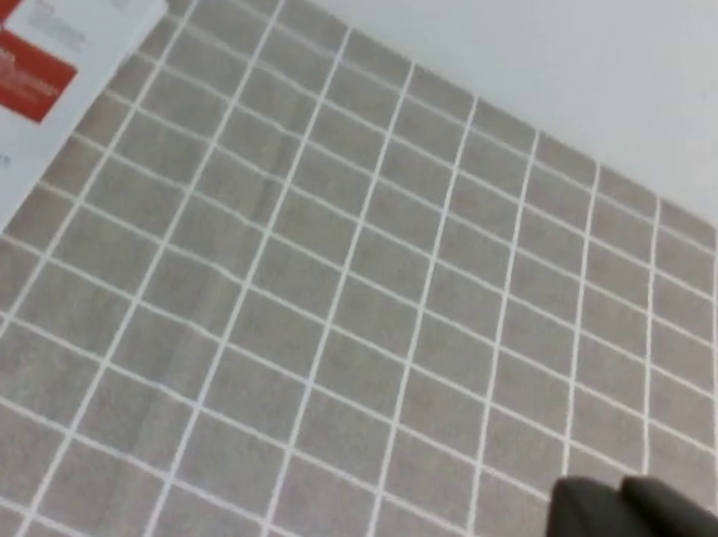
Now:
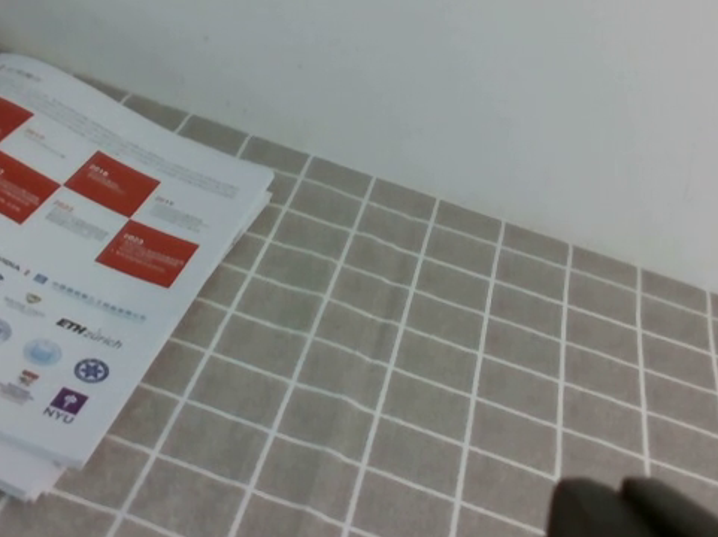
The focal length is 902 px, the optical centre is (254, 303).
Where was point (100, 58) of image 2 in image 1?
out of view
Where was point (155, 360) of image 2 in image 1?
[21, 208]
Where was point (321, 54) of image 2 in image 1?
out of view
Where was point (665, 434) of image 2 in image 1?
[519, 319]
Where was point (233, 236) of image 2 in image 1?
[121, 56]
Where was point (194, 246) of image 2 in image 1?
[73, 70]
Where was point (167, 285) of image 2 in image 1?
[38, 119]
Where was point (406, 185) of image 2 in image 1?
[320, 6]
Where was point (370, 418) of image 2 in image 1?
[238, 289]
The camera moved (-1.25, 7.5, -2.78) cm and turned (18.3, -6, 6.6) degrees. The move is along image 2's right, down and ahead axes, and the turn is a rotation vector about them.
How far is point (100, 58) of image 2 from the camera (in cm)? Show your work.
In image 1: out of view, so can't triangulate
Depth: about 63.6 cm
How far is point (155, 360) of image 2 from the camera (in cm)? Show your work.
In image 1: (21, 208)
Lens distortion: small
Without the rotation = (21, 208) rotated by (-18.3, 6, -6.6) degrees = (123, 520)
Disparity in y = 520 - 360 = 160 px
Pixels from centre = 520 - 303 = 217 px
Depth = (focal length * move down - pixels from centre * move ahead) / disparity = (902 * 7.5 - 217 * (-2.78)) / 160 = (6765 - (-603.26)) / 160 = 7368.26 / 160 = 46.1 cm
